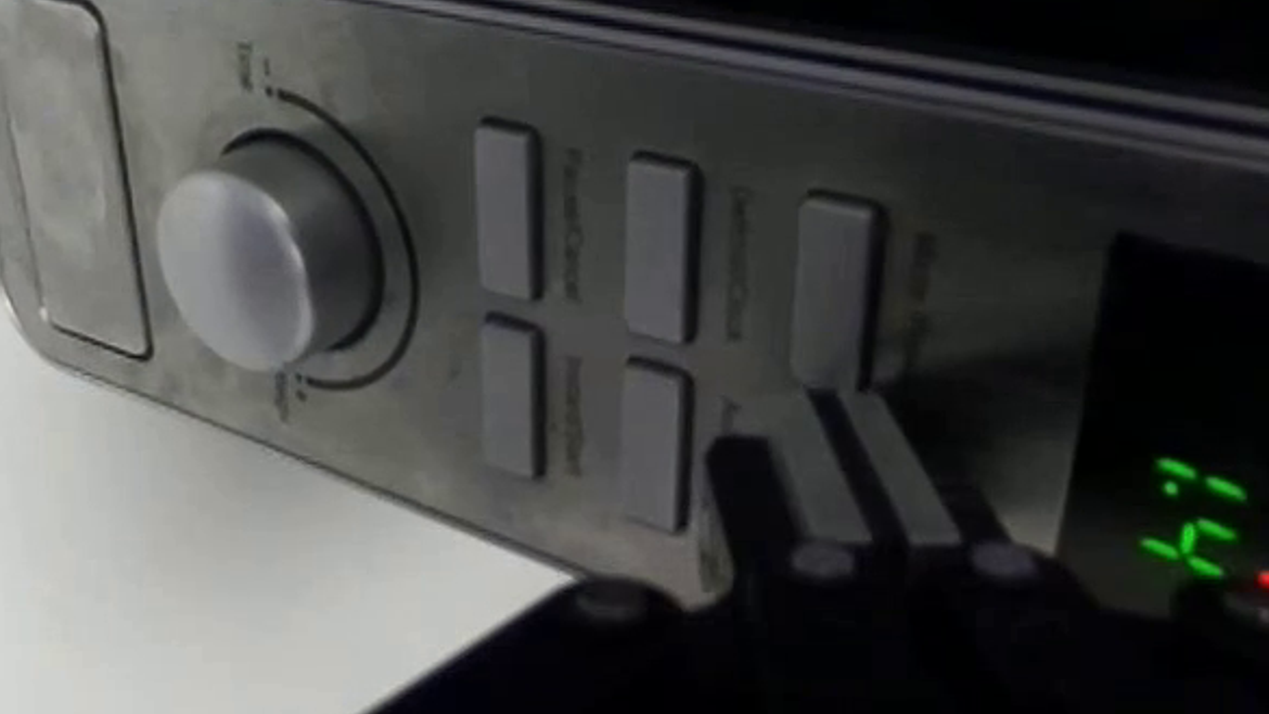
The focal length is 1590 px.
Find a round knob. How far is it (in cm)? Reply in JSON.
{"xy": [270, 250], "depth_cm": 20.3}
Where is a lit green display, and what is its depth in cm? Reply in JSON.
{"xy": [1220, 487], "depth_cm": 14.6}
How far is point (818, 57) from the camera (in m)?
0.157
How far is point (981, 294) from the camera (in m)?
0.154
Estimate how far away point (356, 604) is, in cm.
38.5
